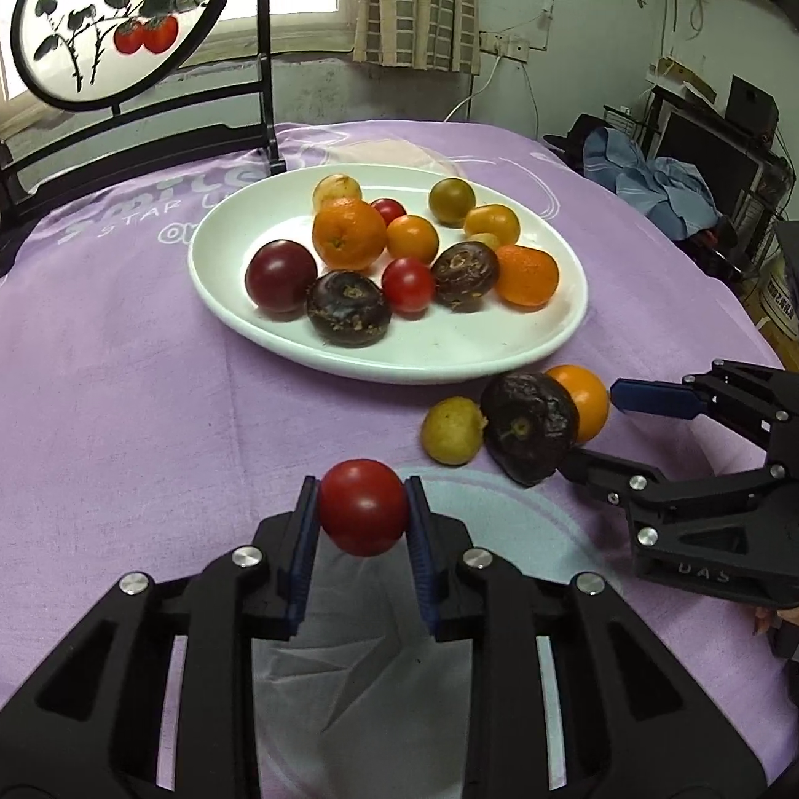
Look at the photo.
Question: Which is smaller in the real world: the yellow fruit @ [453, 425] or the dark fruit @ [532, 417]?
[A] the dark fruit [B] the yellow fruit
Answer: [B] the yellow fruit

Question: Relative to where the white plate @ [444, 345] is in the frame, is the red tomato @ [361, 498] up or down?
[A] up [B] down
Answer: [B] down

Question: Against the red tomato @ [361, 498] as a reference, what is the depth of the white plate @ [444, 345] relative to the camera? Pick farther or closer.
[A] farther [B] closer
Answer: [A] farther

